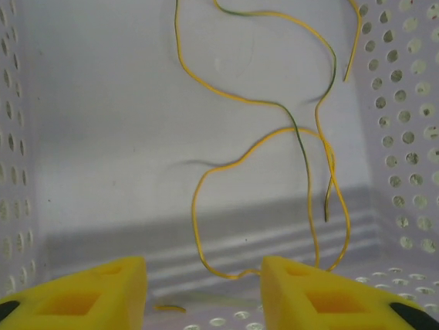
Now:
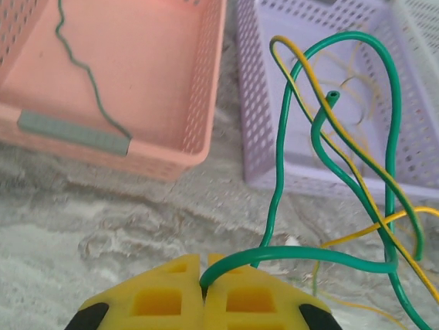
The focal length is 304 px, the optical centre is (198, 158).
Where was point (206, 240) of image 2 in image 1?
out of view
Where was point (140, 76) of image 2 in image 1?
out of view
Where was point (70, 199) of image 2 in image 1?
out of view
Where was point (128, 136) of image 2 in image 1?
out of view
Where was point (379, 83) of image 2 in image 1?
out of view
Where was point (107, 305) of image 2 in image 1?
on the gripper
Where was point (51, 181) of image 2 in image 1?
out of view
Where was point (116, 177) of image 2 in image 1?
out of view
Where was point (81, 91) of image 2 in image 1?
out of view
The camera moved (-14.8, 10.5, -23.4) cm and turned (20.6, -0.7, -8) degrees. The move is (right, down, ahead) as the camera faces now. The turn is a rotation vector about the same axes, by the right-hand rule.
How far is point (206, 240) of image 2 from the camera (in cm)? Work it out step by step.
In image 1: out of view, so can't triangulate
Depth ≈ 31.0 cm
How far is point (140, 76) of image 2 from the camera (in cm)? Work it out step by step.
In image 1: out of view, so can't triangulate
Depth ≈ 36.3 cm
